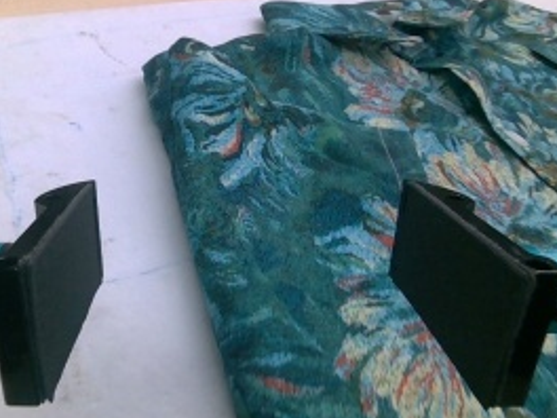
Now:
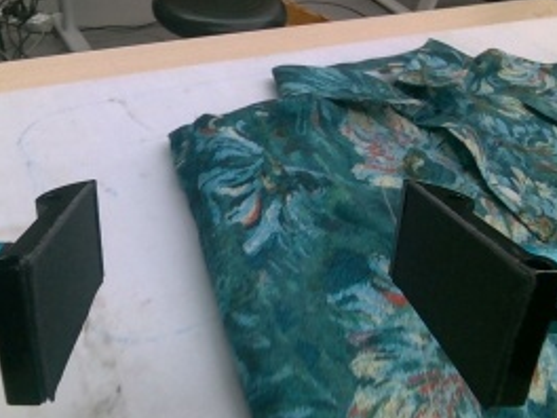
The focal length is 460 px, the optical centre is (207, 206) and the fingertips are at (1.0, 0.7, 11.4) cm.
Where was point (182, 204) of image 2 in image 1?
[154, 139]
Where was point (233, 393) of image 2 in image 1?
[203, 339]
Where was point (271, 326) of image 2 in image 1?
[248, 264]
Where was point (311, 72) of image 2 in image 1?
[303, 9]
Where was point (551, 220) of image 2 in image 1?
out of view
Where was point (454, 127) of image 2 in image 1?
[458, 68]
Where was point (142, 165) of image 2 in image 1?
[112, 99]
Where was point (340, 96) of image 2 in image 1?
[334, 32]
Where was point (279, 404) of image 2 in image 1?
[255, 348]
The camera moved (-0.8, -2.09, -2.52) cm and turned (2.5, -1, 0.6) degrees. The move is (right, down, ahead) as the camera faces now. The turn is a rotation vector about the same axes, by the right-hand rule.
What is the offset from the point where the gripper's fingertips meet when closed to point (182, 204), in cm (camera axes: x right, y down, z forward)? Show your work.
Match in image 1: (154, 139)
Lens distortion: small
Corrected for the turn = (154, 139) rotated by (-2.5, 1, -0.6) degrees = (162, 160)
Disparity in y = 160 - 204 = -44 px
Pixels from centre = 160 - 206 = -46 px
Depth = (focal length * move down - pixels from centre * move ahead) / disparity = (460 * (-2.09) - (-46) * (-2.52)) / (-44) = (-961.4 - 115.92) / (-44) = -1077.32 / (-44) = 24.5 cm
Right of the camera = (x - centre x) * depth / focal length = (182 - 207) * 24.5 / 460 = -1.3 cm
Down from the camera = (y - centre y) * depth / focal length = (204 - 206) * 24.5 / 460 = -0.1 cm
From the fingertips = (right, down, depth) - fingertips = (-1.3, -0.1, 24.5) - (1.0, 0.7, 11.4) = (-2.3, -0.8, 13.1) cm
Between the fingers? no
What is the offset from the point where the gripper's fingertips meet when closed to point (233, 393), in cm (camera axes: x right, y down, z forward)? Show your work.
Match in image 1: (203, 339)
Lens distortion: small
Corrected for the turn = (203, 339) rotated by (-2.5, 1, -0.6) degrees = (213, 361)
Disparity in y = 361 - 393 = -32 px
Pixels from centre = 361 - 206 = 155 px
Depth = (focal length * move down - pixels from centre * move ahead) / disparity = (460 * (-2.09) - 155 * (-2.52)) / (-32) = (-961.4 - (-390.6)) / (-32) = -570.8 / (-32) = 17.8 cm
Right of the camera = (x - centre x) * depth / focal length = (233 - 207) * 17.8 / 460 = 1.0 cm
Down from the camera = (y - centre y) * depth / focal length = (393 - 206) * 17.8 / 460 = 7.2 cm
From the fingertips = (right, down, depth) - fingertips = (1.0, 7.2, 17.8) - (1.0, 0.7, 11.4) = (0.0, 6.5, 6.4) cm
Between the fingers? no
